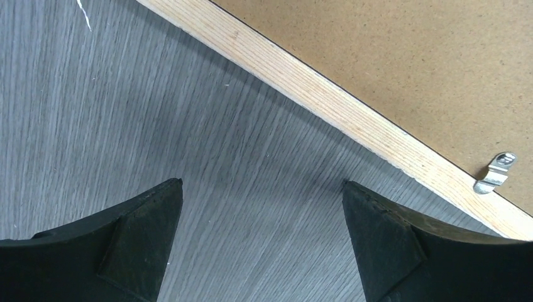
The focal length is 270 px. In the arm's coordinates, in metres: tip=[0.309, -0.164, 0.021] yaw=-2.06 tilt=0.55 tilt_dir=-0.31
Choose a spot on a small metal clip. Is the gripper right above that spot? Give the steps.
Small metal clip: pixel (504, 160)
Spot straight below the gripper: (263, 180)
Gap right in the image ≈ 0.110 m
Gap up in the image ≈ 0.023 m
Image right, in the arm's axes = (cos(yaw), sin(yaw)) = (cos(-2.06), sin(-2.06)) = (-0.470, -0.883)
Image up, in the arm's axes = (-sin(yaw), cos(yaw)) = (0.883, -0.470)
Move = gap right × image right + gap up × image up = 0.110 × (-0.470, -0.883) + 0.023 × (0.883, -0.470) = (-0.031, -0.108) m
Target = tip + move = (0.309, -0.164) + (-0.031, -0.108) = (0.278, -0.272) m
Length of the move = √((-0.031)² + (-0.108)²) = 0.112 m
Lined up (within 0.02 m)? 0.112 ≥ 0.02, so no
